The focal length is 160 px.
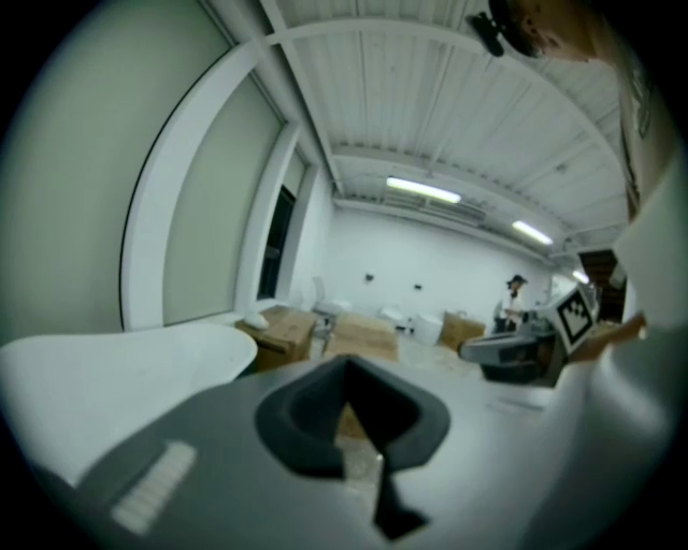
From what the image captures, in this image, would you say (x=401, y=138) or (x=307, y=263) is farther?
(x=307, y=263)

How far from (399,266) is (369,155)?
239.5 centimetres

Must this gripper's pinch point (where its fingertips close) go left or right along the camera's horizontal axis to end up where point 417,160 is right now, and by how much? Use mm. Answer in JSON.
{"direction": "right", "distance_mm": 1039}

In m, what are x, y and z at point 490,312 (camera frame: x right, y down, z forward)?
(3.728, 0.927, 3.257)

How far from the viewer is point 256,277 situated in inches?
57.76

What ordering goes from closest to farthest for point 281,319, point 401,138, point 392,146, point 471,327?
point 281,319
point 401,138
point 392,146
point 471,327

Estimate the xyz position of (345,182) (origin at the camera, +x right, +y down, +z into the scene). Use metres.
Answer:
(0.016, -2.019, 3.179)

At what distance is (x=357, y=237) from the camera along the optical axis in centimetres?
374.0

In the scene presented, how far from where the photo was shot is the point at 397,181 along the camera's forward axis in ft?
7.36

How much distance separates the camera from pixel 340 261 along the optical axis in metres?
3.78

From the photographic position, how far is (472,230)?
9.707ft

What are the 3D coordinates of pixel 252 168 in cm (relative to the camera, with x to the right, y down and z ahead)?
(-89.6, -104.5, 126.5)

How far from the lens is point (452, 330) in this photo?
120.58 inches

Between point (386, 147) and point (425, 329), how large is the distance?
130.31 inches

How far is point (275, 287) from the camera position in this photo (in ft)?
7.57

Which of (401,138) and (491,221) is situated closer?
(401,138)

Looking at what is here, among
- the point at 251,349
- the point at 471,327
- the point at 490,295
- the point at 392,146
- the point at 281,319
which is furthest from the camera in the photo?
the point at 490,295

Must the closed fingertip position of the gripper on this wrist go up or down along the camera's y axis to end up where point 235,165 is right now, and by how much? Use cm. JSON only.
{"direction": "up", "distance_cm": 100.5}

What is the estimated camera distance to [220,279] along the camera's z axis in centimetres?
123.6

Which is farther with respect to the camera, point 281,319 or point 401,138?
point 401,138

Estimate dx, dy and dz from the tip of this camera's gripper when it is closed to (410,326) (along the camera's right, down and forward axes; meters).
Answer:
(1.453, 1.072, 3.281)

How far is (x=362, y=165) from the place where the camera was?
2511mm

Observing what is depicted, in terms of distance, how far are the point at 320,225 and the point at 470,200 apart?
9.643 feet

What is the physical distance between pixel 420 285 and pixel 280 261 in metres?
3.02

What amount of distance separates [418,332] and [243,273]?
3.31m

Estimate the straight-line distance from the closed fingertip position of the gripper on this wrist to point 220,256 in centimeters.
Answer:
154.7

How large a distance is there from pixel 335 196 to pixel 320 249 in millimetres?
1288
